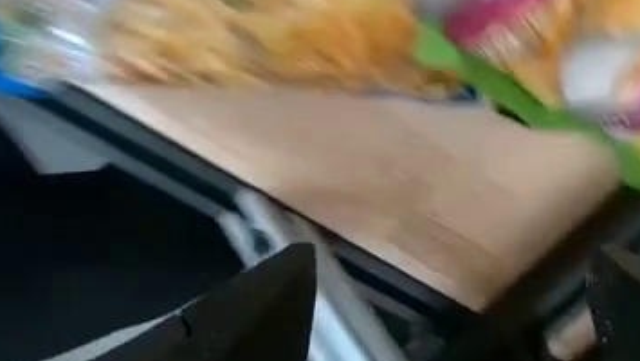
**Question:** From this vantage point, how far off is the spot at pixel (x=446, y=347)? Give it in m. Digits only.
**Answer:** 0.22

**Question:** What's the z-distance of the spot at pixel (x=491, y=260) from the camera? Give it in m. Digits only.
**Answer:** 0.23

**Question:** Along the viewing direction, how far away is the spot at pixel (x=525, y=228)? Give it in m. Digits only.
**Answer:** 0.22

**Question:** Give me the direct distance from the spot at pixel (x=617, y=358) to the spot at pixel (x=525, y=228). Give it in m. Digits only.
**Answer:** 0.13

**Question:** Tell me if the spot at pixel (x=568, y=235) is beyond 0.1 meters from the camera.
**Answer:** yes

